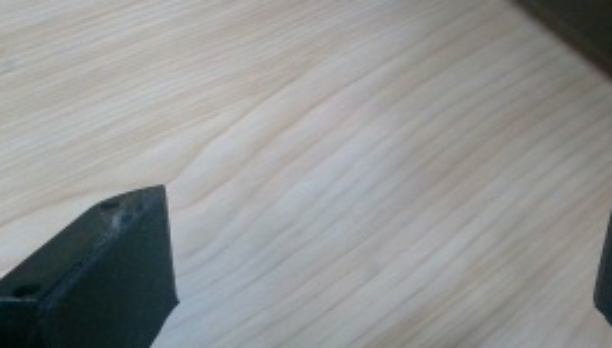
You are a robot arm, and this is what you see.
* **distant one of the spot at 122,302, the spot at 309,22:** the spot at 309,22
* **farther from lens, the spot at 370,178 or the spot at 437,57:** the spot at 437,57
* **the spot at 585,59 distance from viewpoint:** 18 cm
* **Euclidean the spot at 473,283–the spot at 370,178:** 4 cm
* **real distance the spot at 246,124 to the spot at 122,302:** 10 cm
* **camera-nearest of the spot at 246,124 and the spot at 473,283:** the spot at 473,283
